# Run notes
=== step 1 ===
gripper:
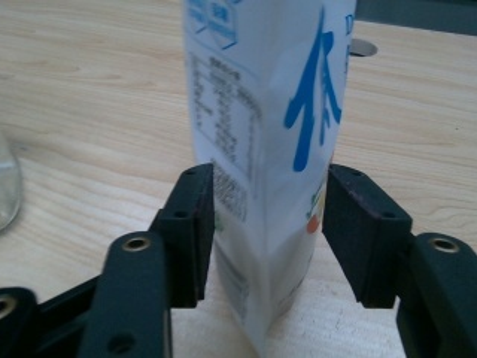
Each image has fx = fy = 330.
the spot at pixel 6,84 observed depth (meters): 0.308
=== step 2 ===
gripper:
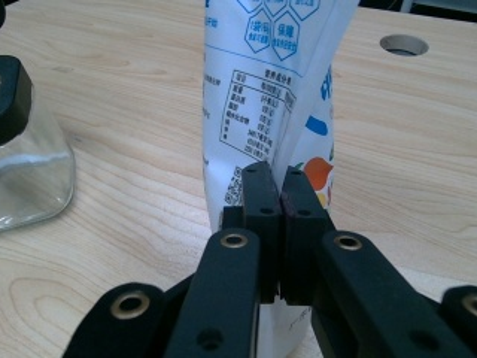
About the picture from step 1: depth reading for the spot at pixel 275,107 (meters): 0.077
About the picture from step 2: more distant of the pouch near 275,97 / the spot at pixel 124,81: spot at pixel 124,81
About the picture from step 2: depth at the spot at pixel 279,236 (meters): 0.082
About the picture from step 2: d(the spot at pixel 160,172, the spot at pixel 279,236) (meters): 0.172
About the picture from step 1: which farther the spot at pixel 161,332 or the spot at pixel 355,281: spot at pixel 355,281
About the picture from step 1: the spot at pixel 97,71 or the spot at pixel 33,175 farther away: spot at pixel 97,71
